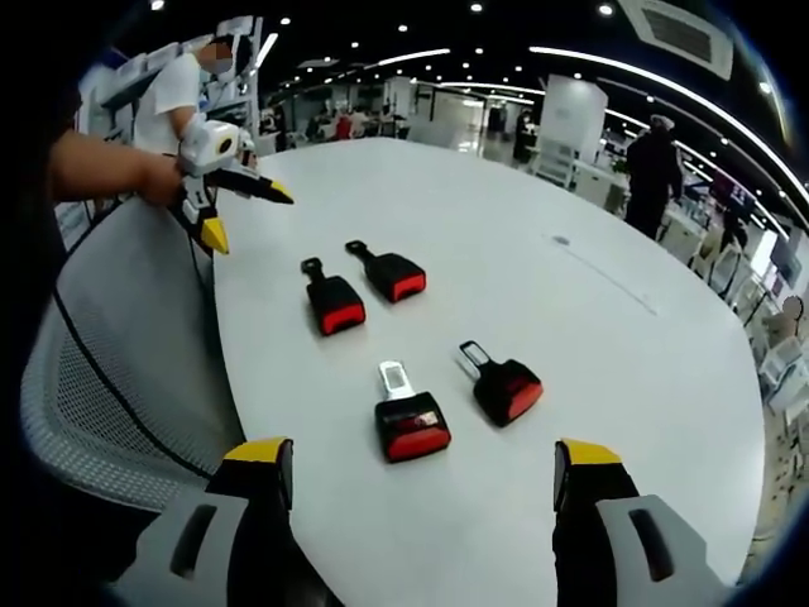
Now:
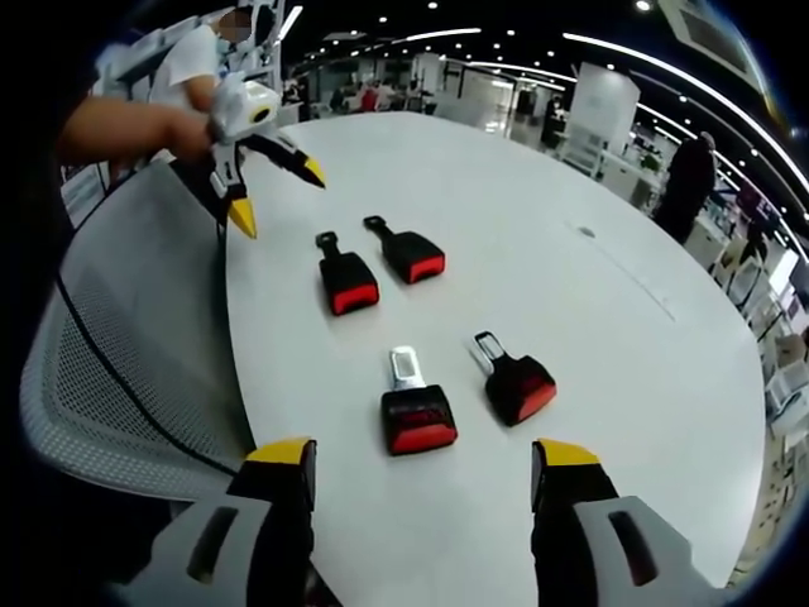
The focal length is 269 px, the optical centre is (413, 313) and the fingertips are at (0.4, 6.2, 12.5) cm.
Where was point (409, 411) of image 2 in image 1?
[402, 419]
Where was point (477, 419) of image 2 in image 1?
[468, 422]
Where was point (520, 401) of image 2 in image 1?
[508, 402]
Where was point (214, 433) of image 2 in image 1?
[214, 450]
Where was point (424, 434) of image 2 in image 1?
[418, 440]
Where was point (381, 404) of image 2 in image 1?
[374, 414]
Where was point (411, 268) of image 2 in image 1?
[394, 287]
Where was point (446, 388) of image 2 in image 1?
[436, 395]
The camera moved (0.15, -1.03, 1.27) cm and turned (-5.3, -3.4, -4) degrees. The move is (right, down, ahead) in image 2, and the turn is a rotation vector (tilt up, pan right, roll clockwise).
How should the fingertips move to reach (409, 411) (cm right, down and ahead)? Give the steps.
In image 1: (402, 419)
Lens distortion: small
Corrected for the turn = (402, 419) rotated by (5.3, 3.4, 4) degrees = (412, 391)
Shift in y = 391 - 411 = -20 px
Pixels from centre = 391 - 313 = 78 px
Depth = (focal length * move down - pixels from centre * move ahead) / shift = (269 * (-1.03) - 78 * 1.27) / (-20) = (-277.07 - 99.06) / (-20) = -376.13 / (-20) = 18.8 cm
Right of the camera: about -0.3 cm
Down from the camera: about 7.2 cm
Offset = (right, down, depth) - fingertips = (-0.3, 7.2, 18.8) - (0.4, 6.2, 12.5) = (-0.7, 1.0, 6.3) cm
Between the fingers? no
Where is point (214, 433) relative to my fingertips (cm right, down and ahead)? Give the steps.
In image 1: (214, 450)
Lens distortion: too large to triangulate
Estimated depth: about 15.6 cm
Right of the camera: about -16.1 cm
Down from the camera: about 9.6 cm
Offset = (right, down, depth) - fingertips = (-16.1, 9.6, 15.6) - (0.4, 6.2, 12.5) = (-16.5, 3.4, 3.1) cm
Between the fingers? no
